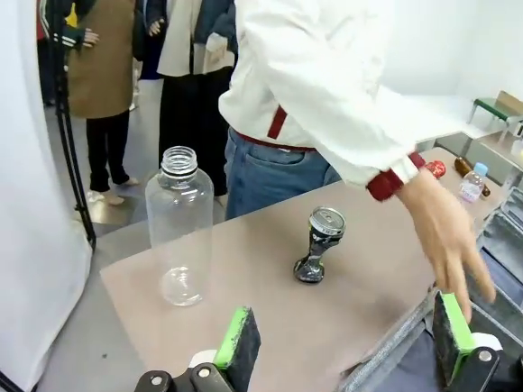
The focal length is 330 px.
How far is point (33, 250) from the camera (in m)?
0.97
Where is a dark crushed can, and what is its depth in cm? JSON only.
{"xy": [320, 244], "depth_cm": 48.0}
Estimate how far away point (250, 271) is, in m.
0.54
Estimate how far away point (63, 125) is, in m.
1.12
